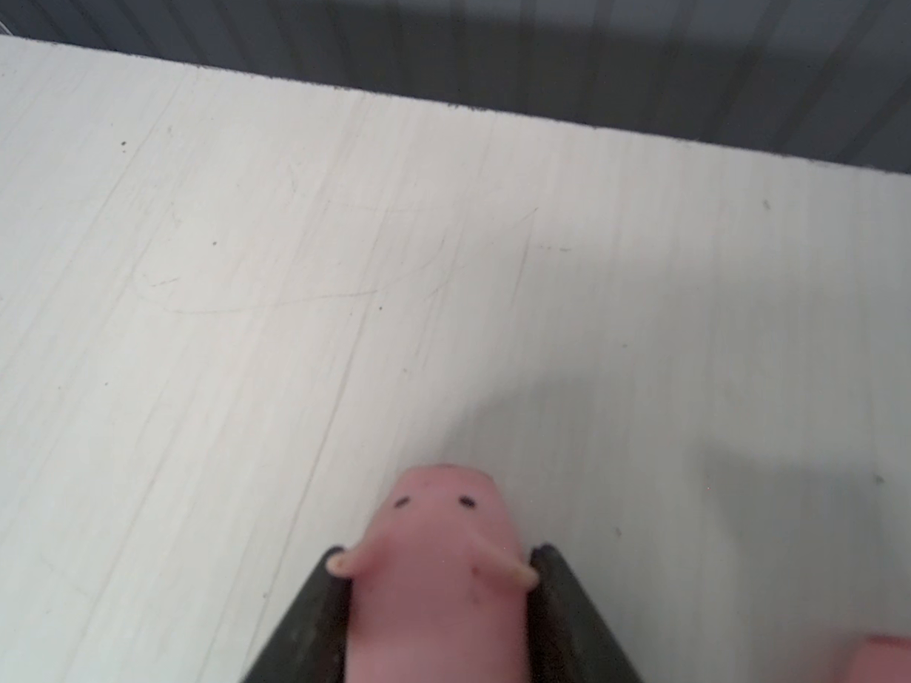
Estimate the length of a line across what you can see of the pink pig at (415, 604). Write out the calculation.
Physical size ≈ 2.8 cm
Edges: (351, 604), (525, 604)
Size in pixels = 525 − 351 = 174 px
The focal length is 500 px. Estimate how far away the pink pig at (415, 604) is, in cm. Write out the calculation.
Distance = focal length × physical size ÷ size in pixels = 500 × 2.8 ÷ 174 = 8.0 cm
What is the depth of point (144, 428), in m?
0.119
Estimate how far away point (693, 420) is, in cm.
10.7
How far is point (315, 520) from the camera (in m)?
0.106
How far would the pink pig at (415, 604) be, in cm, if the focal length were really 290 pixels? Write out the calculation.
Distance = focal length × physical size ÷ size in pixels = 290 × 2.8 ÷ 174 = 4.7 cm
